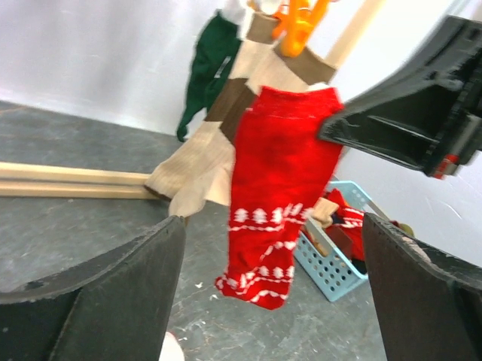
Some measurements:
closer to fingertips, the blue basket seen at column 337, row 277 vs the dark green sock: The dark green sock
